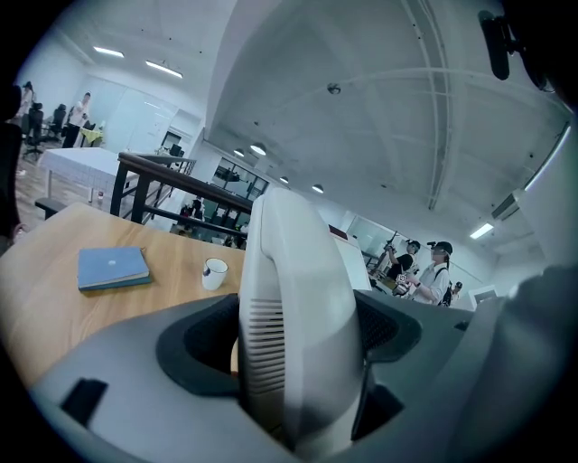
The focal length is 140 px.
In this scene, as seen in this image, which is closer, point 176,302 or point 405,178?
point 176,302

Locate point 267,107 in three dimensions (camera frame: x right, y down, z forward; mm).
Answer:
(-536, -2994, 2683)

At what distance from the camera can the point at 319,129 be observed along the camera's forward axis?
9.812 feet

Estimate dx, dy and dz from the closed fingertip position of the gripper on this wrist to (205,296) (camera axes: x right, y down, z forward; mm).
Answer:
(-274, 161, 257)

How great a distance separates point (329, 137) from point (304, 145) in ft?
3.25

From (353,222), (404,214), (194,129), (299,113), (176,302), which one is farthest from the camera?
(353,222)

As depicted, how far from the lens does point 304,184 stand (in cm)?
588.7

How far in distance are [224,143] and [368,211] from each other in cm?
609.2

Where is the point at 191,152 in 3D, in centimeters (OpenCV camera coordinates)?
(-297.4, -232.9, 331.9)

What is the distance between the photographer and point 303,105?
2352 millimetres

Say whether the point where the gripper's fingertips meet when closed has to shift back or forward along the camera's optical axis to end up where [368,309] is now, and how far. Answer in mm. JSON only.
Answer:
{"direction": "back", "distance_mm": 50}

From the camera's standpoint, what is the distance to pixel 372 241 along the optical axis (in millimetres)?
4894

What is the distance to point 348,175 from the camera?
15.420 feet

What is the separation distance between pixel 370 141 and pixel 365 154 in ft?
1.78

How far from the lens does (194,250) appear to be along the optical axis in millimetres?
527

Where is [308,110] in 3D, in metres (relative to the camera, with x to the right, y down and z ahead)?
(0.418, -2.625, 2.467)

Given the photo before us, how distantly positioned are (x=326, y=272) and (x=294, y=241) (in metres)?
0.03

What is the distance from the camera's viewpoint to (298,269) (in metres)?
0.07

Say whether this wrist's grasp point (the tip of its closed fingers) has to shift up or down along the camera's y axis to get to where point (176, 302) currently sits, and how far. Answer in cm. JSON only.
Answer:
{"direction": "down", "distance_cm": 15.0}

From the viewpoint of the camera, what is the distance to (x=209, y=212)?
217.48 inches

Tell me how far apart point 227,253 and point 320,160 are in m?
4.82

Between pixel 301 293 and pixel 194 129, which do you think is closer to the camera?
pixel 301 293

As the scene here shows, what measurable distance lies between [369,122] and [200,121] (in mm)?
4328

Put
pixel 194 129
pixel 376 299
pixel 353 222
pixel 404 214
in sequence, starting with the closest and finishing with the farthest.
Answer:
pixel 376 299 → pixel 194 129 → pixel 404 214 → pixel 353 222

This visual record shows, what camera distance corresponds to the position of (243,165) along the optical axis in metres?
5.45

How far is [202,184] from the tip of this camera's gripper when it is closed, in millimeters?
757

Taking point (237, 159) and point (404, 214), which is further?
point (237, 159)
